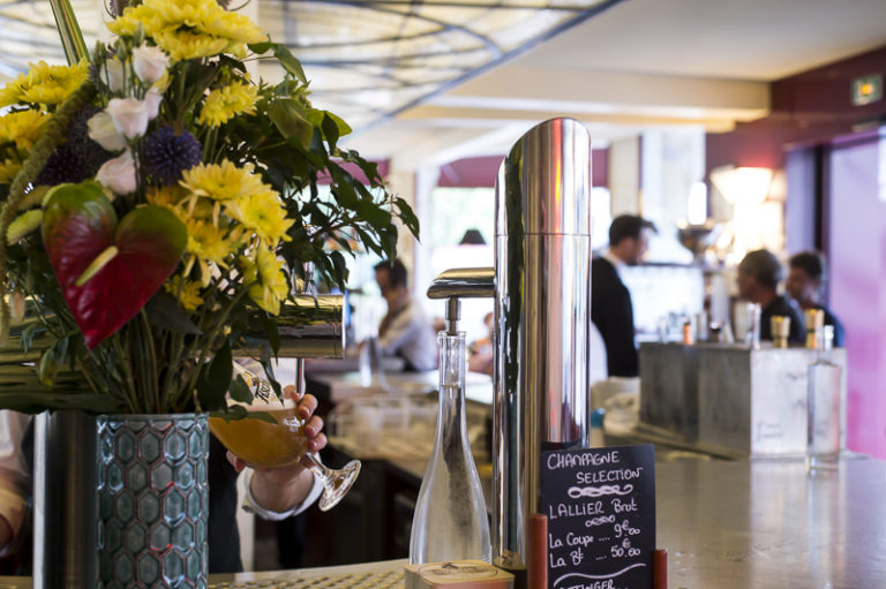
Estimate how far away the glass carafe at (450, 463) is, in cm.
86.4
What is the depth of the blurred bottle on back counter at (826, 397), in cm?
191.5
